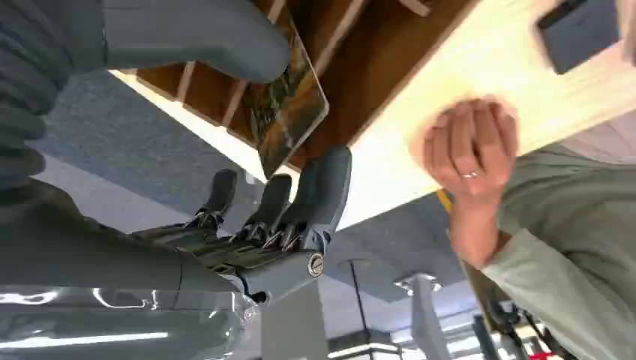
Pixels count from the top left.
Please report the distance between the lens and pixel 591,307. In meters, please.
Estimated at 0.414 m.
